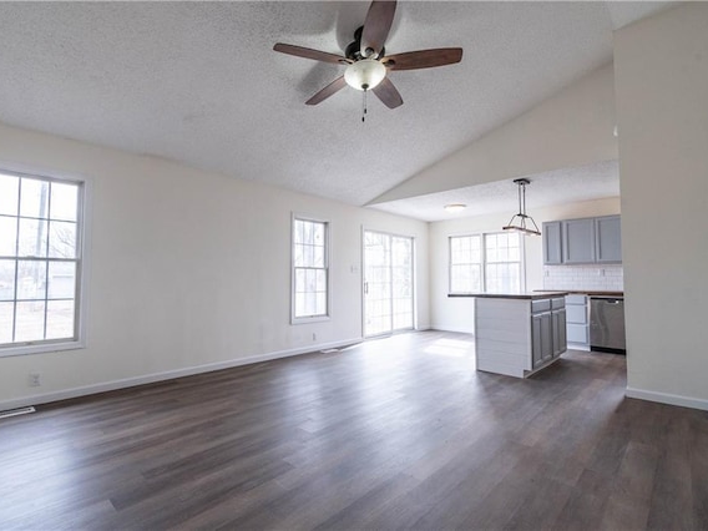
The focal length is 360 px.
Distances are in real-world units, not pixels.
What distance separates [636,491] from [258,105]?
4.31 metres

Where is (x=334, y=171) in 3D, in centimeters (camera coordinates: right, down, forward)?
(-30, -142, 547)

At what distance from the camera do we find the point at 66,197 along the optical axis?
3740mm

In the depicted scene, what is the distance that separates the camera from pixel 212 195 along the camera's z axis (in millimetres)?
4862

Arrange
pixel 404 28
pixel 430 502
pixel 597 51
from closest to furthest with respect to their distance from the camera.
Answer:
1. pixel 430 502
2. pixel 404 28
3. pixel 597 51

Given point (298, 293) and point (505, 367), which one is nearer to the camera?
point (505, 367)

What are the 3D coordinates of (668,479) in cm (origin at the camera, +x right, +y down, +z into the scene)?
(186, 126, 221)

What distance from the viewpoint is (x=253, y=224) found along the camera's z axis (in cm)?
533

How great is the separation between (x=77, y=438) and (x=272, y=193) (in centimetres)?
384

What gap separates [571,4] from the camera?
3436 mm

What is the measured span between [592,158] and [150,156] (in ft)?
17.4

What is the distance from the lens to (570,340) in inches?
246

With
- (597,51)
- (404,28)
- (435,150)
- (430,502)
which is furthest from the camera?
(435,150)

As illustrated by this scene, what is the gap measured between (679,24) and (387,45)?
2.74m

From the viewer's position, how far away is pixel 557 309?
525 centimetres

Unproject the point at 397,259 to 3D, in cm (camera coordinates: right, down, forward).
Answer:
(95, -13, 818)

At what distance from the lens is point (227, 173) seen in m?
4.98

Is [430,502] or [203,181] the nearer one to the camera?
[430,502]

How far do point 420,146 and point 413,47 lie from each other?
1765 millimetres

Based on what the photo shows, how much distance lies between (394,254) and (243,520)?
6.64 metres

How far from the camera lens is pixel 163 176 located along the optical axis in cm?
439

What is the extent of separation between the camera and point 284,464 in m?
2.35
